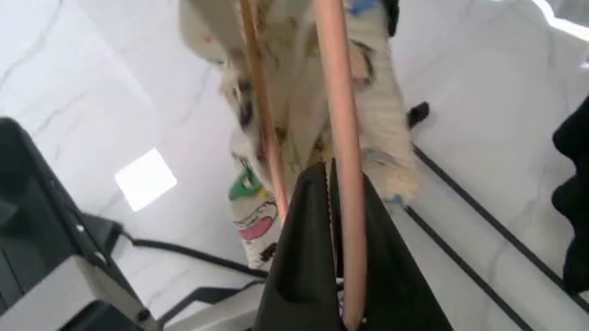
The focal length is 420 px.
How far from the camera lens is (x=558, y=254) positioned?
101.6 cm

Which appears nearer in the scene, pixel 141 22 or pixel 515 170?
pixel 515 170

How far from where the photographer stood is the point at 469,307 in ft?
3.283

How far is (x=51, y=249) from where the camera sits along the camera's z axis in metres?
0.382

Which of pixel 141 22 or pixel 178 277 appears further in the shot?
pixel 141 22

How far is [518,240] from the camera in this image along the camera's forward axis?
1048 millimetres

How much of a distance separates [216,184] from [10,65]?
1052 mm

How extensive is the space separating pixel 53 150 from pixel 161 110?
0.399 meters

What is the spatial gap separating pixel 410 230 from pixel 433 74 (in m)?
0.515

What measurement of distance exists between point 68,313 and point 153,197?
0.934 meters

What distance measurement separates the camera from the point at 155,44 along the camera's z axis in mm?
1523

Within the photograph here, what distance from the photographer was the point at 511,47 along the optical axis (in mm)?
1291

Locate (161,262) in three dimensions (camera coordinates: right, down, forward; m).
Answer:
(-0.375, 0.274, 1.154)

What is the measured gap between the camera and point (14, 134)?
0.448 metres

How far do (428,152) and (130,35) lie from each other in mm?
1161

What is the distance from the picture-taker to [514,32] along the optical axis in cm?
131.1

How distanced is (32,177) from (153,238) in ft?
2.650

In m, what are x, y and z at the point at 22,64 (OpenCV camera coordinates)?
(-1.057, -0.392, 1.608)

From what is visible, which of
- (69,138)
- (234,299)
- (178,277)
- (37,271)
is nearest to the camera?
(37,271)

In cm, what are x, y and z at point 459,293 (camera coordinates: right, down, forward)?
(41.5, 32.1, 101.8)

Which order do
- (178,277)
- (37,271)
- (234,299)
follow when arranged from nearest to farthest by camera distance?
1. (37,271)
2. (234,299)
3. (178,277)

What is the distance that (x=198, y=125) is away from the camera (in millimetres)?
1340

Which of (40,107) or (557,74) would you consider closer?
(557,74)
